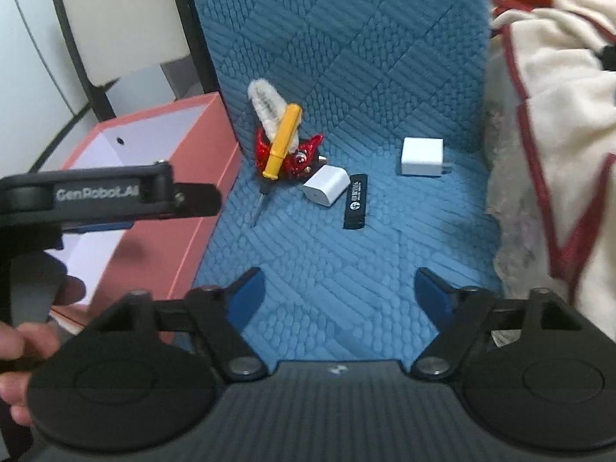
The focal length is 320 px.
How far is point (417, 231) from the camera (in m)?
0.349
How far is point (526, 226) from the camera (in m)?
0.248
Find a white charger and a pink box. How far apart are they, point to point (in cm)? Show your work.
White charger: pixel (328, 181), depth ≈ 38.5 cm
Pink box: pixel (156, 257), depth ≈ 28.8 cm
Gap across the image ≈ 19.5 cm
Depth gap = 38.5 − 28.8 = 9.7 cm
Total distance = √(gap across the image² + depth gap²) = √(19.5² + 9.7²) = 21.8 cm
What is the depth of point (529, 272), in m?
0.227
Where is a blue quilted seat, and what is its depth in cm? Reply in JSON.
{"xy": [367, 27], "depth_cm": 33.6}
